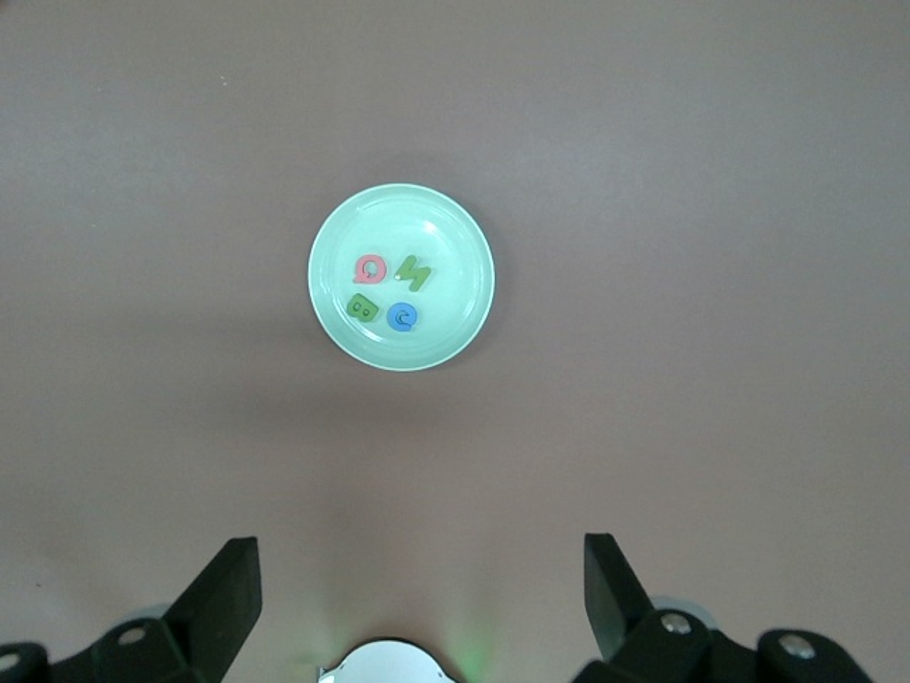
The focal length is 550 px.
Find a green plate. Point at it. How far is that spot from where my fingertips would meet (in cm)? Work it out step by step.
Where the fingertips would meet: pixel (421, 544), depth: about 16.4 cm
Green plate: pixel (403, 278), depth: about 60.2 cm
Forward = object depth - fingertip depth = 60.2 - 16.4 = 43.8 cm
Right of the fingertips: about -4.9 cm
Down from the fingertips: about -13.1 cm
Straight-line distance = sqrt(forward^2 + right^2 + down^2) = sqrt(43.8^2 + (-4.9)^2 + (-13.1)^2) = 46.0 cm
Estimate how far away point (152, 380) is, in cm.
64.0
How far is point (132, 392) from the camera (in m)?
0.644
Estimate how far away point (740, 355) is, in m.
0.609
